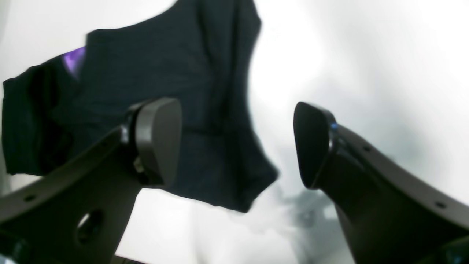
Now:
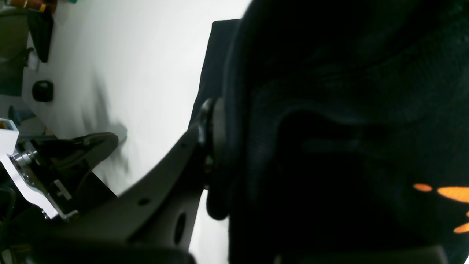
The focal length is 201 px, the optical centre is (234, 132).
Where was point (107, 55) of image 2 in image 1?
out of view
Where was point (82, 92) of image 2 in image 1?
out of view
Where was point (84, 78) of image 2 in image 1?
out of view
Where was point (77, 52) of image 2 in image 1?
out of view
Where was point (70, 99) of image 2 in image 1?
out of view
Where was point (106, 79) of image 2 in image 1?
out of view
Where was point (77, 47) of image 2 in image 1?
out of view
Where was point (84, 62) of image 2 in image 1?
out of view
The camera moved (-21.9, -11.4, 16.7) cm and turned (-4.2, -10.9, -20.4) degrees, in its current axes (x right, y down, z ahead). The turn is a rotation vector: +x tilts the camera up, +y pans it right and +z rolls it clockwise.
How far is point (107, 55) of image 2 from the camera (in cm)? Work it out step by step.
In image 1: out of view, so can't triangulate
Depth by eye: about 37.9 cm
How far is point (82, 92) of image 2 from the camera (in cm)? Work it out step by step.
In image 1: out of view, so can't triangulate
Depth by eye: about 44.6 cm
